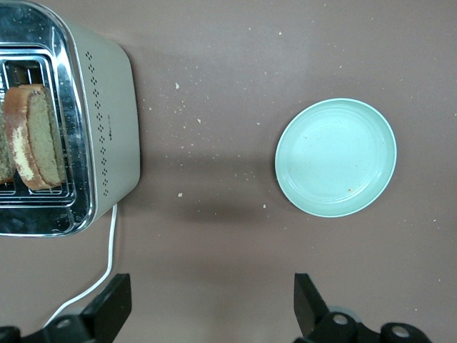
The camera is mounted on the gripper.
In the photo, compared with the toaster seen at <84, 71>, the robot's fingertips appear lower.
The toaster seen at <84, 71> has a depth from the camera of 290 mm.
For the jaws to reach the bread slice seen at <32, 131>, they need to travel 171 mm to the left, 93 mm up and 94 mm forward.
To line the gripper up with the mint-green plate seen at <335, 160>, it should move 189 mm to the right and 59 mm up.
